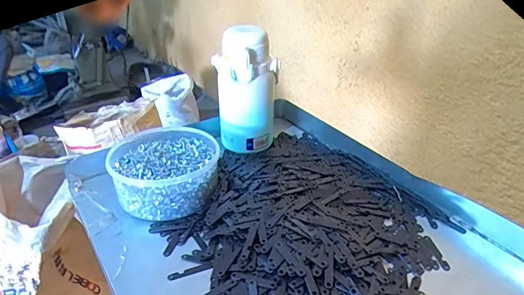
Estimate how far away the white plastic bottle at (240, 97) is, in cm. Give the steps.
Edges: (240, 24), (257, 152)
Real size: about 21.0 cm
Size in the image = sqrt((257 - 240)^2 + (152 - 24)^2) = 129 px
Focal length: about 390 px
Distance = focal length * real size / size in the image = 390 * 21.0 / 129 = 63.5 cm
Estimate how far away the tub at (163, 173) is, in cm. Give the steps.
Edges: (106, 169), (218, 170)
Real size: about 16.3 cm
Size in the image = sqrt((218 - 106)^2 + (170 - 169)^2) = 112 px
Distance = focal length * real size / size in the image = 390 * 16.3 / 112 = 56.8 cm
